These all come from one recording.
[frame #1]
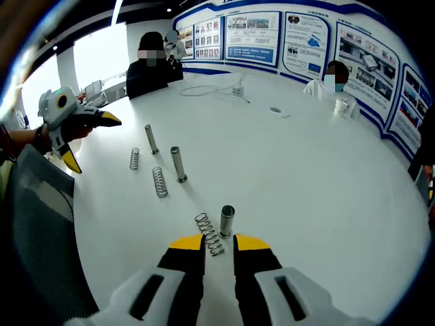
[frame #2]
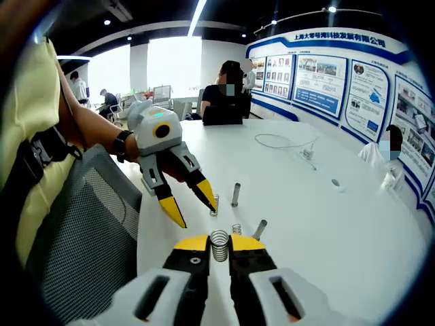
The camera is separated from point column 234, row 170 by 419 mm.
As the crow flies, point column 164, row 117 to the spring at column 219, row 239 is 170 mm.
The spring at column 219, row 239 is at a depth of 112 mm.
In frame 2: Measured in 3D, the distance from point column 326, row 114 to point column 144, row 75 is 4811 mm.
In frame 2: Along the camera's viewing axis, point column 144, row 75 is 3299 mm out.
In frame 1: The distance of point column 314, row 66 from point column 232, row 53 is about 1592 mm.
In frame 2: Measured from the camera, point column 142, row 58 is 2962 mm away.
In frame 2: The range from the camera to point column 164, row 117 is 183 mm.
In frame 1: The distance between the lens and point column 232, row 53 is 2111 mm.
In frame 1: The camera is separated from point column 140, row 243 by 138 mm.
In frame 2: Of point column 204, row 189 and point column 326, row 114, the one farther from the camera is point column 326, row 114.
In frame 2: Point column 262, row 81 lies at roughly 3326 mm from the camera.
